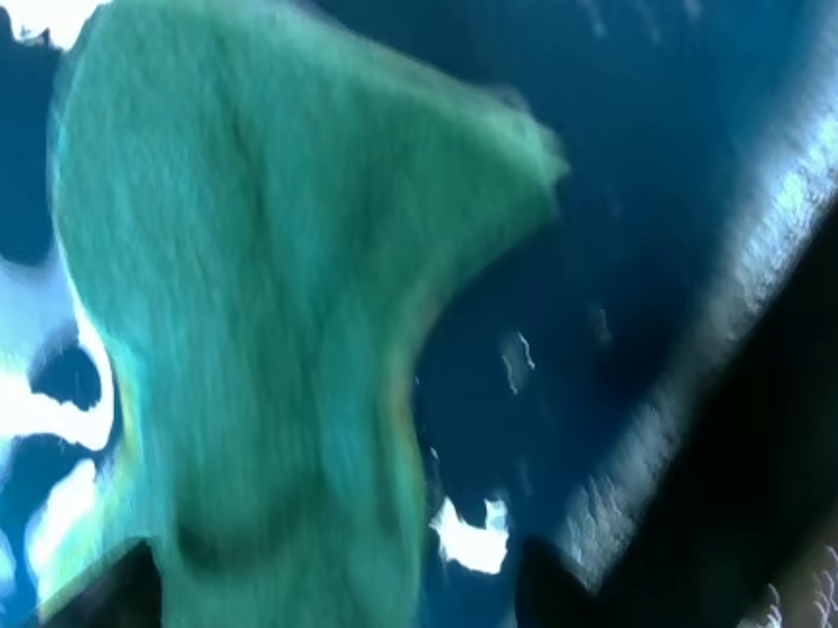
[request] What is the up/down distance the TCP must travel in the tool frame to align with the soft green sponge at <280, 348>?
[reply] 2.4 cm up
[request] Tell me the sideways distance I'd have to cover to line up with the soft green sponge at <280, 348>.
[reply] 0.9 cm to the left
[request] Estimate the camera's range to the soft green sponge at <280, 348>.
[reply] ~11.0 cm
